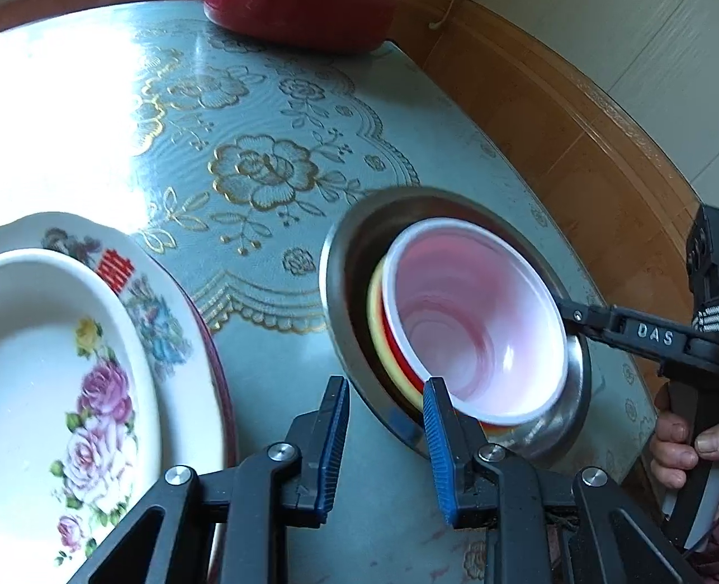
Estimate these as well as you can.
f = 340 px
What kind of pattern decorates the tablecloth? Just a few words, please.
Gold-outlined flowers and leaves
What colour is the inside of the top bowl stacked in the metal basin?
The inside of the top bowl is pink.
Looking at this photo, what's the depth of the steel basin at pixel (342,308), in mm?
141
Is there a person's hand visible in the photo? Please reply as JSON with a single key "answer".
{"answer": "yes"}
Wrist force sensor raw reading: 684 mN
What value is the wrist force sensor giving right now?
The wrist force sensor reads 684 mN.
